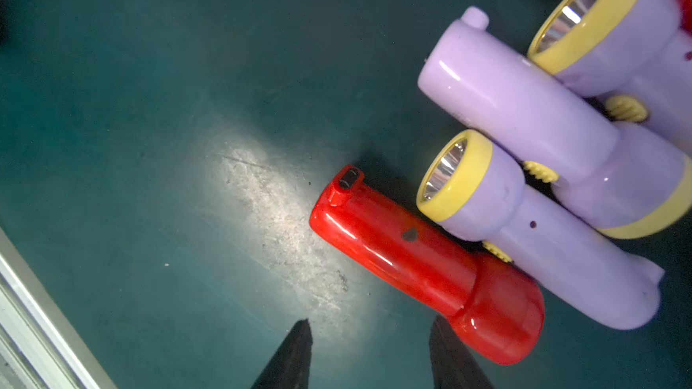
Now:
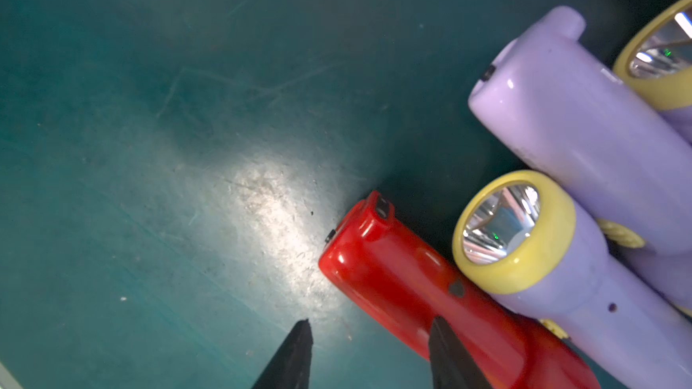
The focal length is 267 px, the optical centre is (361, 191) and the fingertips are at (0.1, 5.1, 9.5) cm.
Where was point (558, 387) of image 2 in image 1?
[503, 295]
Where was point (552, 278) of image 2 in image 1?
[475, 199]
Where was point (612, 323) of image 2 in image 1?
[538, 239]
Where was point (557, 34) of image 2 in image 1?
[468, 26]
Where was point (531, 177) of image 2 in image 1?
[465, 134]
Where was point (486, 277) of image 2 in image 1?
[433, 209]
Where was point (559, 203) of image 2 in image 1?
[479, 145]
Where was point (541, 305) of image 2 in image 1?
[474, 224]
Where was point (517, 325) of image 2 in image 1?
[469, 255]
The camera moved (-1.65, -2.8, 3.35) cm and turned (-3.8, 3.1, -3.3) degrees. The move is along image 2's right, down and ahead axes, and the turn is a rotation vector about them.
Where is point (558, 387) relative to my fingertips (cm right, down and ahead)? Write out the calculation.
Same point in image 1: (503, 295)
Lens distortion: small
Corrected for the turn = (503, 295) rotated by (3.8, -3.1, 3.3) degrees = (477, 280)
Shift in y = 280 − 387 = -107 px
Pixels from centre = 280 − 191 = 89 px
Depth = (focal length × move down − pixels from centre × move ahead) ÷ shift = (267 × (-2.8) − 89 × 3.35) ÷ (-107) = (-747.6 − 298.15) ÷ (-107) = -1045.75 ÷ (-107) = 9.8 cm
Right of the camera ≈ 7.3 cm
Down from the camera ≈ 6.8 cm
Offset = (right, down, depth) − fingertips = (7.3, 6.8, 9.8) − (0.1, 5.1, 9.5) = (7.2, 1.7, 0.3) cm
If I closed now, would that point be between the fingertips? no
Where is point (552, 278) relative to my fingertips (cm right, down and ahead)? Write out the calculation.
Same point in image 1: (475, 199)
Lens distortion: small
Corrected for the turn = (475, 199) rotated by (3.8, -3.1, 3.3) degrees = (458, 187)
Shift in x = 458 − 552 = -94 px
Pixels from centre = 458 − 361 = 97 px
Depth = (focal length × move right − pixels from centre × move ahead) ÷ shift = (267 × (-1.65) − 97 × 3.35) ÷ (-94) = (-440.55 − 324.95) ÷ (-94) = -765.5 ÷ (-94) = 8.1 cm
Right of the camera ≈ 5.9 cm
Down from the camera ≈ 2.5 cm
Offset = (right, down, depth) − fingertips = (5.9, 2.5, 8.1) − (0.1, 5.1, 9.5) = (5.8, -2.6, -1.4) cm
If I closed now, would that point be between the fingertips? no
